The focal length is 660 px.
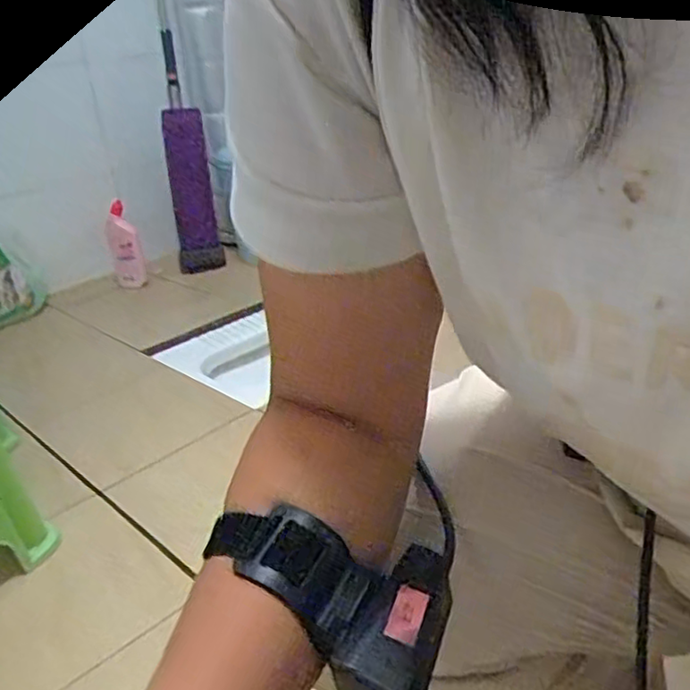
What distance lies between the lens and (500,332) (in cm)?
24.8

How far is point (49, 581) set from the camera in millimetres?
783

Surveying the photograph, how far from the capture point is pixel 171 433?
1.352 metres

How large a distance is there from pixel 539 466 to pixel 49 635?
1.945ft

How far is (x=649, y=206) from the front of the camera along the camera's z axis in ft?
0.598

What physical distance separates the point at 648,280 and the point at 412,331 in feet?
0.505

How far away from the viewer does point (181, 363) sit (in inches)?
49.48

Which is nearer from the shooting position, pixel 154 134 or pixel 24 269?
pixel 24 269

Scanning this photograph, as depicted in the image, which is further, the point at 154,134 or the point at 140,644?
the point at 154,134

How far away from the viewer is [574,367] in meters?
0.226

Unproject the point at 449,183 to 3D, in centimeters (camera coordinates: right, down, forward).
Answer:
(3.4, -5.3, 21.8)

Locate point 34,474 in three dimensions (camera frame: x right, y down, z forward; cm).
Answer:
(-48.3, 20.1, 102.9)

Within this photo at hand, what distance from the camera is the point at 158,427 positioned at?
1.322 meters

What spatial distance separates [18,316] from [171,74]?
789 millimetres

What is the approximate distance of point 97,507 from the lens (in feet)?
2.910

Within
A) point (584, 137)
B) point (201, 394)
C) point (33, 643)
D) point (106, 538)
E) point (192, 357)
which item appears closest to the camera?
point (584, 137)

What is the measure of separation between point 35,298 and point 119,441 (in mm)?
353

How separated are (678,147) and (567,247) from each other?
1.79 inches

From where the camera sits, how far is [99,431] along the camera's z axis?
1.172 metres

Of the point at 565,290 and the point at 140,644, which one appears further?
the point at 140,644

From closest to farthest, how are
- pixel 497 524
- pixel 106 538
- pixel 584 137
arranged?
pixel 584 137
pixel 497 524
pixel 106 538

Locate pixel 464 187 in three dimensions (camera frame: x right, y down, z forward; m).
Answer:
(0.039, -0.052, 0.217)

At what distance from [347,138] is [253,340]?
3.809 feet
